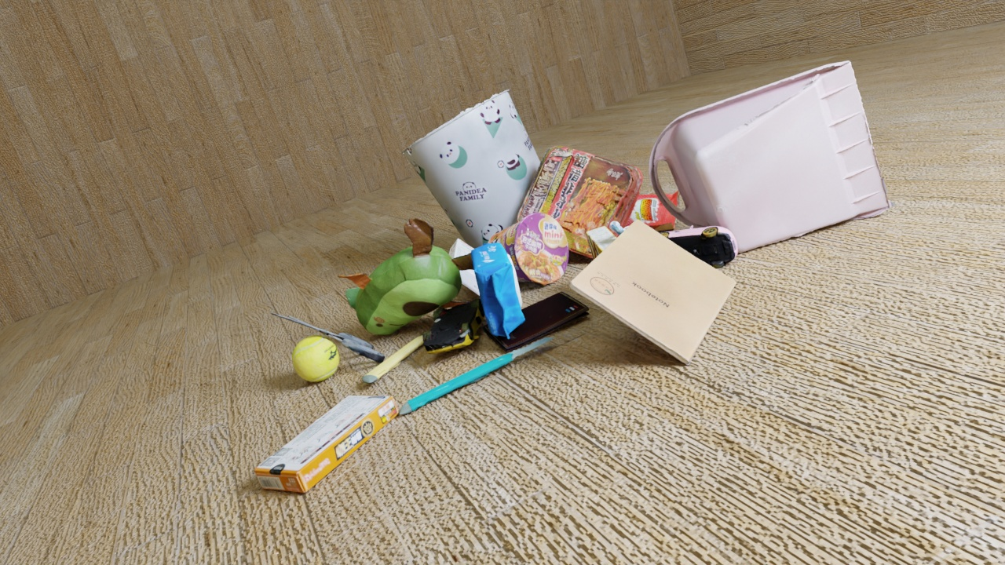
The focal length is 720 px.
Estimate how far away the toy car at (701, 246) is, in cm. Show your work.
Edges: (671, 230), (728, 263)
Physical size ~ 9.0 cm
Size in the image = sqrt((728 - 671)**2 + (263 - 230)**2) = 66 px
Distance = focal length * physical size / size in the image = 720 * 9.0 / 66 = 98.2 cm
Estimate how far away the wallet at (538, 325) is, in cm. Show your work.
Edges: (494, 340), (580, 302)
Physical size ~ 12.5 cm
Size in the image = sqrt((580 - 494)**2 + (340 - 302)**2) = 94 px
Distance = focal length * physical size / size in the image = 720 * 12.5 / 94 = 95.7 cm
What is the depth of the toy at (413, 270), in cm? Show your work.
Edges: (372, 333), (468, 255)
Physical size ~ 18.3 cm
Size in the image = sqrt((468 - 372)**2 + (333 - 255)**2) = 124 px
Distance = focal length * physical size / size in the image = 720 * 18.3 / 124 = 106.3 cm
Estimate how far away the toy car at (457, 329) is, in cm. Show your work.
Edges: (425, 336), (483, 322)
Physical size ~ 8.1 cm
Size in the image = sqrt((483 - 425)**2 + (336 - 322)**2) = 60 px
Distance = focal length * physical size / size in the image = 720 * 8.1 / 60 = 97.2 cm
